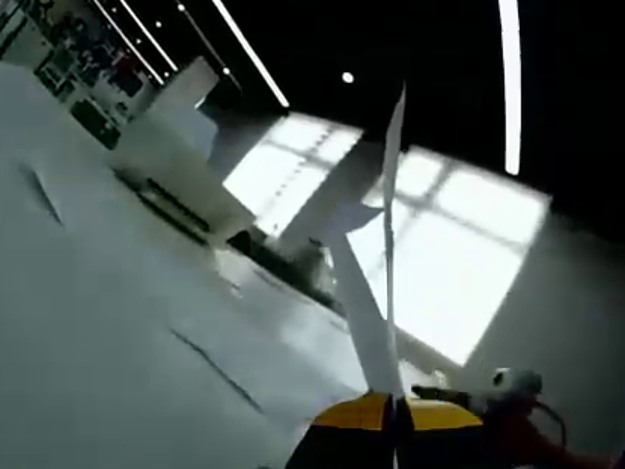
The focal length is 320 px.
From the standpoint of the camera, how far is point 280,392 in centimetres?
26.4

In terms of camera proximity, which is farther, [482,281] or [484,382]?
[482,281]

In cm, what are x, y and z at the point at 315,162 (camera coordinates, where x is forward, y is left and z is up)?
(400.6, -1.8, 91.8)

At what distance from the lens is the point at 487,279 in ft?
7.57

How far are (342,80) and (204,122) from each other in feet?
10.60

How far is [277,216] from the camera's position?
3.79 metres

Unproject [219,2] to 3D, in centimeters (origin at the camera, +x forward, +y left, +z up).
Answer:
(298.6, 132.6, 274.5)

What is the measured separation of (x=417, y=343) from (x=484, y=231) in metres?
1.17

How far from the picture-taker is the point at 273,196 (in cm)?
401.7

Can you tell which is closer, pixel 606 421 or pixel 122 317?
pixel 122 317

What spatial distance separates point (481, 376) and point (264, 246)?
2131 mm

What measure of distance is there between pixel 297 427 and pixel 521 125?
240.2cm

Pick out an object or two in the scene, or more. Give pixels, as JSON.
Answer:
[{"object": "white box", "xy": [175, 134]}]

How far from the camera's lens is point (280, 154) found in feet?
14.55

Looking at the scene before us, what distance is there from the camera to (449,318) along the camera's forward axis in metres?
2.30

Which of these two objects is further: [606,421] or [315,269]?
[315,269]

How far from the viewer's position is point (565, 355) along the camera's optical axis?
1657 millimetres

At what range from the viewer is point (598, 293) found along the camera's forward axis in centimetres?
172.0
